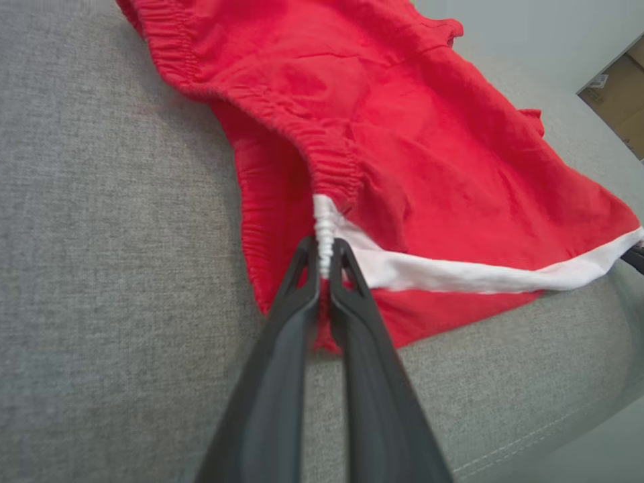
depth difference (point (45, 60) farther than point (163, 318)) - 2.1 centimetres
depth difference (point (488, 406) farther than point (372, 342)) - 7.8 centimetres
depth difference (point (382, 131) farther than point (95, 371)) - 9.0 centimetres
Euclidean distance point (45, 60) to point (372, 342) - 16.4 centimetres
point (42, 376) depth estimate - 8.3 centimetres
